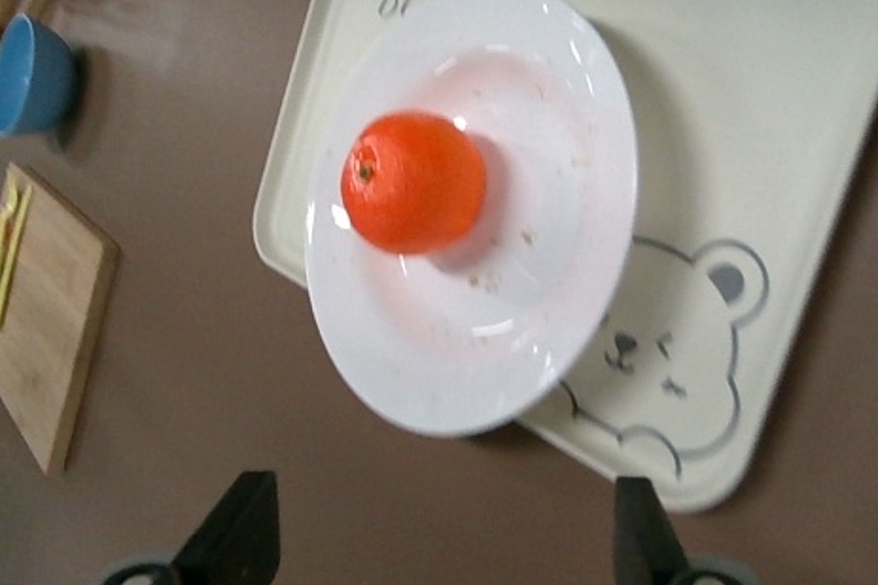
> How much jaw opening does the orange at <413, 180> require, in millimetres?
Best guess: 73 mm.
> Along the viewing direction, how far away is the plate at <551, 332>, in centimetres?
33.5 cm, roughly.
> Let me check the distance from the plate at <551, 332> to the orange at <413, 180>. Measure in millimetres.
About 96 mm, straight-line.
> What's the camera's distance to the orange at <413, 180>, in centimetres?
Estimated at 34.9 cm.
